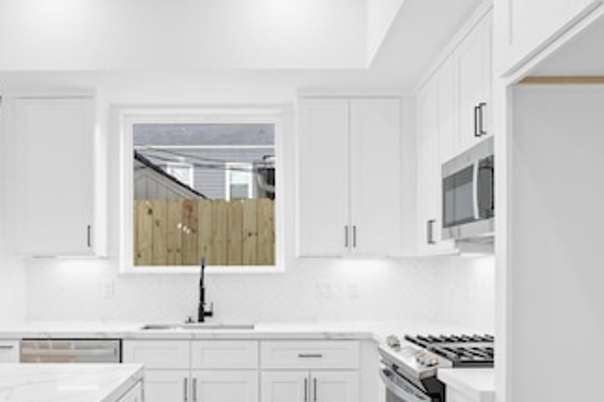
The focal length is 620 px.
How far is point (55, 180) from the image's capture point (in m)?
3.89

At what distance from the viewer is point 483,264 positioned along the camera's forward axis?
3.62m

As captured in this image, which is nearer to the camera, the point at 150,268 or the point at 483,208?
the point at 483,208

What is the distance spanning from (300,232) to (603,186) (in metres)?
2.35

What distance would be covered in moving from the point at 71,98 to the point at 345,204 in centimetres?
188

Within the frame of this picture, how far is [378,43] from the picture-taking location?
3.32m

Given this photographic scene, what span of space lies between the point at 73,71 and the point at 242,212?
1495 mm

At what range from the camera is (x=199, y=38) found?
11.8ft

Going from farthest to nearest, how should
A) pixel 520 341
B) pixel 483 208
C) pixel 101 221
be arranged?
pixel 101 221
pixel 483 208
pixel 520 341

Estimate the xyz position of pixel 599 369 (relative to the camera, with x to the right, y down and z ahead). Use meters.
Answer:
(0.86, 0.49, 1.81)

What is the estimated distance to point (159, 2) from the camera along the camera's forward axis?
3623 mm

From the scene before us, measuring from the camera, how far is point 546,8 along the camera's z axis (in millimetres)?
1663

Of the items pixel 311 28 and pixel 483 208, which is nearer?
pixel 483 208

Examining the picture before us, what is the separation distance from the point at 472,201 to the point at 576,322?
2.76 feet

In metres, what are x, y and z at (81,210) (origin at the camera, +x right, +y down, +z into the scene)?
(-1.42, 0.06, 3.89)

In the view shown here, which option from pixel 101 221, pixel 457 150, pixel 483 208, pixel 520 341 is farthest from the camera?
pixel 101 221

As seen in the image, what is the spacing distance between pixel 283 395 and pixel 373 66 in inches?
78.4

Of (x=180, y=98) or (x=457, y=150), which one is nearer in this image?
(x=457, y=150)

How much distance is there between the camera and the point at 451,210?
9.52 ft

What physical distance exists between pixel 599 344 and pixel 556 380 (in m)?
0.16

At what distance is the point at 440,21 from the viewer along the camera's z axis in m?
3.04

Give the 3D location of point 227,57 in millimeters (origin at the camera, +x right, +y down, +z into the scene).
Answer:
(-435, -811, 3618)

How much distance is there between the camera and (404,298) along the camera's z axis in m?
4.34
